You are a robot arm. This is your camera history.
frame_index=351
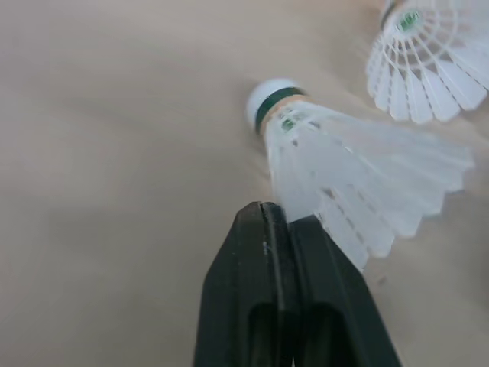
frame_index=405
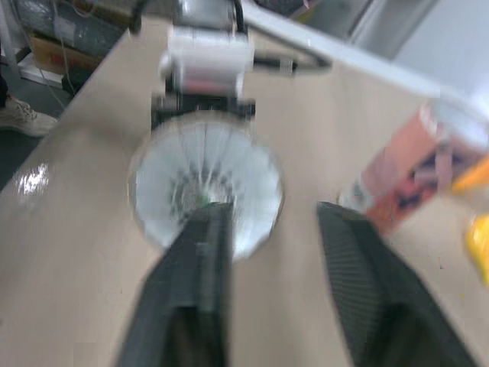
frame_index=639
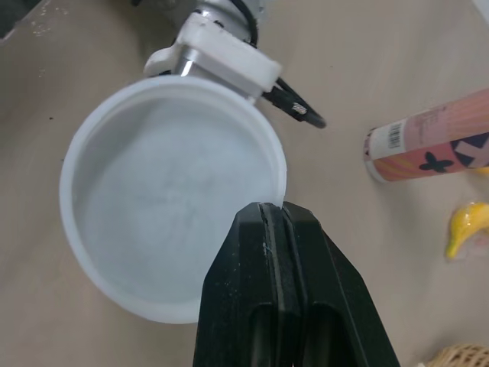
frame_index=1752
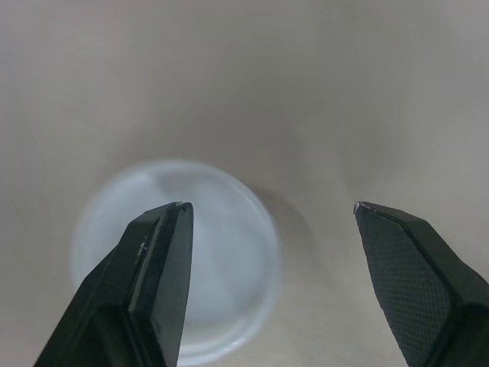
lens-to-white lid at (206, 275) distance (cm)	10
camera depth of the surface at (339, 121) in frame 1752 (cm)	11
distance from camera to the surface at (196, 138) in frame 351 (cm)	12
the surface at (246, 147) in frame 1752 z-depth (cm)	11
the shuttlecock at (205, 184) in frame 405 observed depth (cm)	15
